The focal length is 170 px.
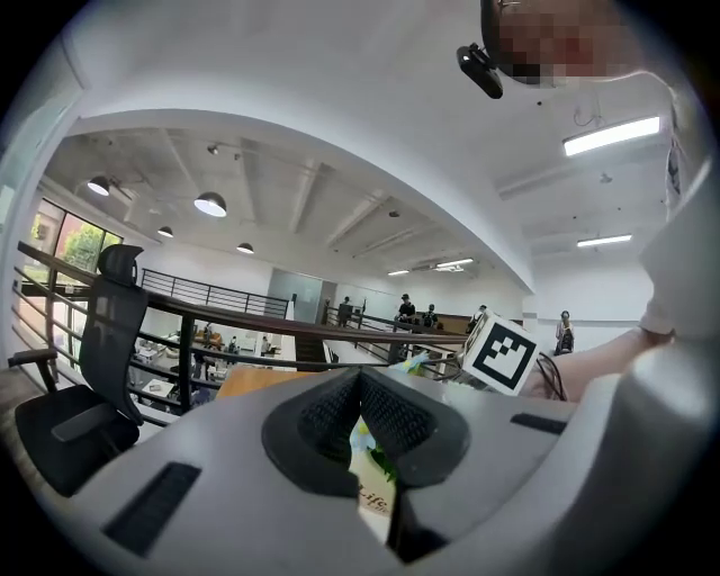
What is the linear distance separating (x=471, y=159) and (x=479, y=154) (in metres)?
0.17

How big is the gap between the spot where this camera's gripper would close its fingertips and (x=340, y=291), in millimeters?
6179

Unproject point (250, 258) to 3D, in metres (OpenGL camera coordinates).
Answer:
(-3.979, 0.969, -5.643)

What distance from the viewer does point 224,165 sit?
2.68m

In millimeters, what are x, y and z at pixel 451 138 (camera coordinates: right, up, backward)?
(1243, 1920, -1642)

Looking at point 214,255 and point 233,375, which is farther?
point 214,255

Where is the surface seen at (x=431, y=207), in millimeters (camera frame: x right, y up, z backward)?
(680, 706, -1403)

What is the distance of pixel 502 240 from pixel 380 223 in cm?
296.0

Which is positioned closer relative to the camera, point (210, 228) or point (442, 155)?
point (442, 155)

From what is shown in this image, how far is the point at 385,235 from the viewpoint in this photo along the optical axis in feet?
16.47

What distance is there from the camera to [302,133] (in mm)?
837

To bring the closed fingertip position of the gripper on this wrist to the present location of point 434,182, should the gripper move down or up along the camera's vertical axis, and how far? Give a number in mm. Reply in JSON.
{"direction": "up", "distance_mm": 1020}

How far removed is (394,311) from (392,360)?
5.31m

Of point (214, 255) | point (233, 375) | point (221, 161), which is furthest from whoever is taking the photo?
point (214, 255)

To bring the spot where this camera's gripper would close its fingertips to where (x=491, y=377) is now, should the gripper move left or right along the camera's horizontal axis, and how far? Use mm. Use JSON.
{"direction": "right", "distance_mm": 126}

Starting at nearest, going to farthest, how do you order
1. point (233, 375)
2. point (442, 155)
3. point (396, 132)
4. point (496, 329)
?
point (496, 329) < point (233, 375) < point (396, 132) < point (442, 155)

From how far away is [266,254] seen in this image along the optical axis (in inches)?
218.22

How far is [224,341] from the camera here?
5.43m

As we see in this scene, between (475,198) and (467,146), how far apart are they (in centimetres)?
88.1

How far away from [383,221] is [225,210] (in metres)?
3.52

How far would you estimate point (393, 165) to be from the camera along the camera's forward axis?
1153mm

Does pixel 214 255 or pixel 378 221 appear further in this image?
pixel 214 255

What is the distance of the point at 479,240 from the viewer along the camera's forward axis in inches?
68.14

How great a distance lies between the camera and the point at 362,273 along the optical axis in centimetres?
648.5

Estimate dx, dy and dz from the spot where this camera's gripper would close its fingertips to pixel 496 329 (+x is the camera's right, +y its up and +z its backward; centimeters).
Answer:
(13.7, 0.7, -3.3)

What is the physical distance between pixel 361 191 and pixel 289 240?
11.608 feet

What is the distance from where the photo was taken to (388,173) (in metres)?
1.12
